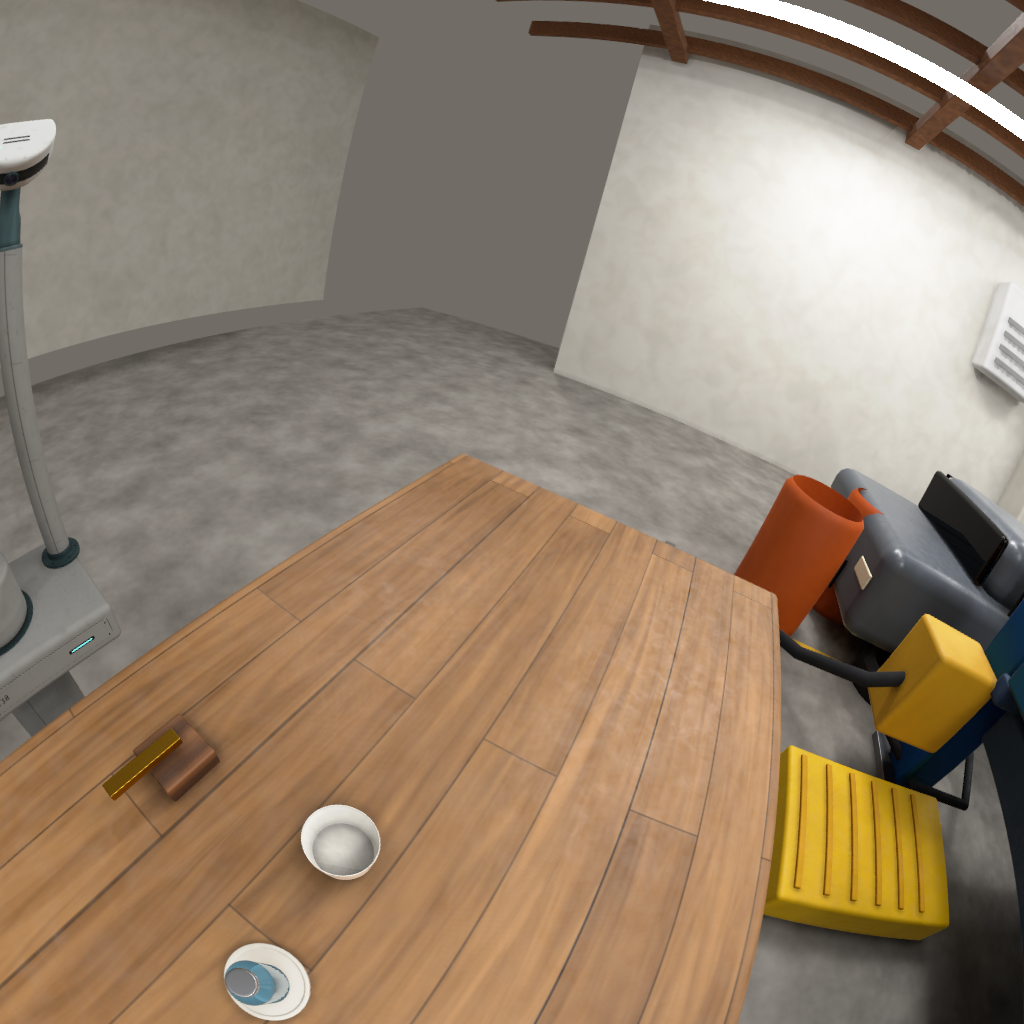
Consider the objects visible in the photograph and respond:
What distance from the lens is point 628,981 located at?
37.6cm

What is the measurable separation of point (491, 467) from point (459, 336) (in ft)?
19.470

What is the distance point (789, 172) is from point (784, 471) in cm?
371.7

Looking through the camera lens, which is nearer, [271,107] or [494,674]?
[494,674]

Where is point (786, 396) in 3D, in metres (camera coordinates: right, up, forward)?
(3.330, 1.401, 4.918)

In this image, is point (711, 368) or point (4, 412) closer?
point (4, 412)

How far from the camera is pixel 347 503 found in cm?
253.6

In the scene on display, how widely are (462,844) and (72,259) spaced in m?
6.756

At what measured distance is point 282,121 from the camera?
15.489 ft

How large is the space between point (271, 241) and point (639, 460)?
21.386 feet

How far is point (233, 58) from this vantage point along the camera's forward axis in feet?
11.003

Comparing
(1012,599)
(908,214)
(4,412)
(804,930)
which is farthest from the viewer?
(908,214)

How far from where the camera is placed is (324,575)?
2.962ft

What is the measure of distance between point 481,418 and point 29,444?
370.1 cm

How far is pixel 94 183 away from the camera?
9.646ft

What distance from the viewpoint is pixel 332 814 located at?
0.490 metres

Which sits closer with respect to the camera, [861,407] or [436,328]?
[861,407]

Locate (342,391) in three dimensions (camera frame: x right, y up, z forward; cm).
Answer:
(-151.4, 107.6, 392.0)

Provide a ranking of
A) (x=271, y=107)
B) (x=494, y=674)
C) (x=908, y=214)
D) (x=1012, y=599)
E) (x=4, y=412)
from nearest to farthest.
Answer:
(x=494, y=674), (x=1012, y=599), (x=4, y=412), (x=908, y=214), (x=271, y=107)

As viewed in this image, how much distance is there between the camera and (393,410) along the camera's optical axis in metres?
3.790

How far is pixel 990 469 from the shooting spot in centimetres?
382.2

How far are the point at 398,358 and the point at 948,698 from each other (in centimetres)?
559.7

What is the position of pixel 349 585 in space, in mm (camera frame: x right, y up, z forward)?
(-327, -148, 899)
